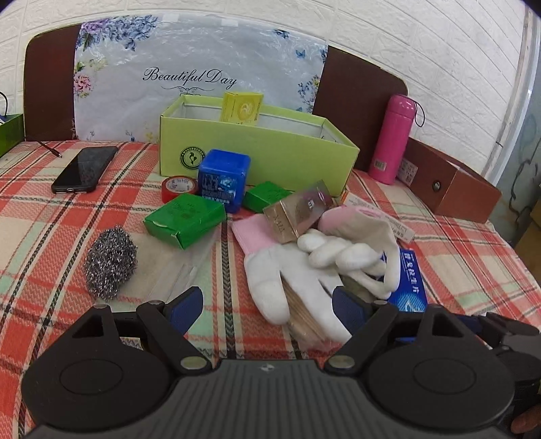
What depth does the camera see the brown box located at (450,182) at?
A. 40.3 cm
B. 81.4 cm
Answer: A
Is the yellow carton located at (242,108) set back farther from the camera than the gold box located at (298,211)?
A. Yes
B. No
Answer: A
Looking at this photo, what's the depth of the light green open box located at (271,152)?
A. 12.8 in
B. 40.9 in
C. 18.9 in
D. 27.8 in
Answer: A
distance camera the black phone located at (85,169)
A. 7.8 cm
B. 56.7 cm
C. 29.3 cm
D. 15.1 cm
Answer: C
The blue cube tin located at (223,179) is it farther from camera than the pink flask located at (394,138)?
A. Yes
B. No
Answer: B
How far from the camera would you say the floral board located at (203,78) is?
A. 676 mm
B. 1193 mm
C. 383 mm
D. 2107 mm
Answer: C
